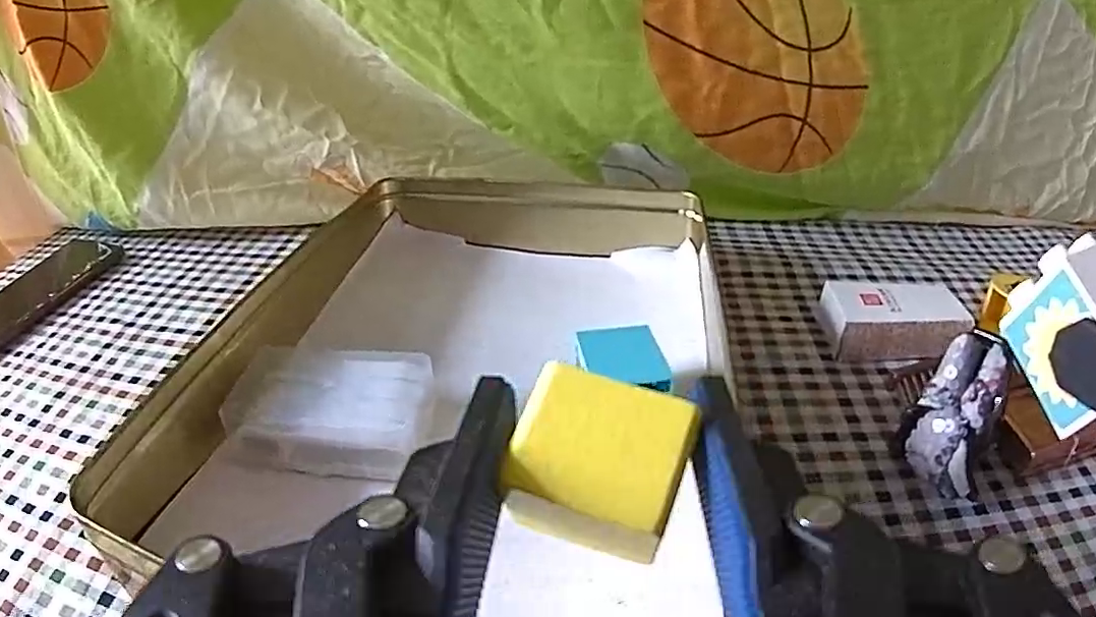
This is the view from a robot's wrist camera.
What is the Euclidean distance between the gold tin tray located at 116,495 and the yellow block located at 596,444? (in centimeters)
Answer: 17.2
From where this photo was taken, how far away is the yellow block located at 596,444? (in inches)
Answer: 3.9
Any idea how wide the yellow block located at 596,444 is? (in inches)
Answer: 1.1
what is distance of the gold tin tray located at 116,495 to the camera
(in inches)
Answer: 5.7
